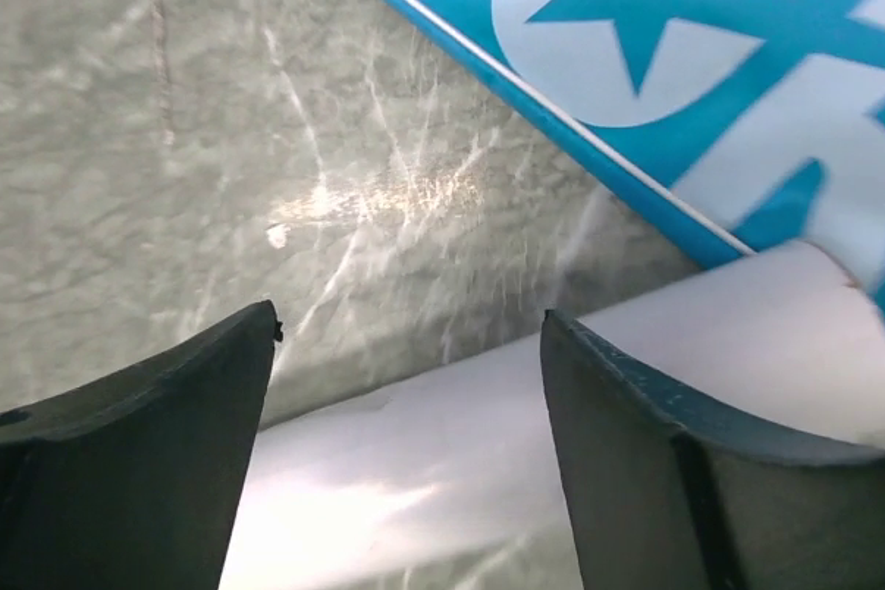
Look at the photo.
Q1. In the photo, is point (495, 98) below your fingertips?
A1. no

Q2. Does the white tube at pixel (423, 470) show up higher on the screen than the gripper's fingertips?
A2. no

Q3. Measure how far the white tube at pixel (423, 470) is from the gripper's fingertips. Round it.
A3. roughly 0.07 metres

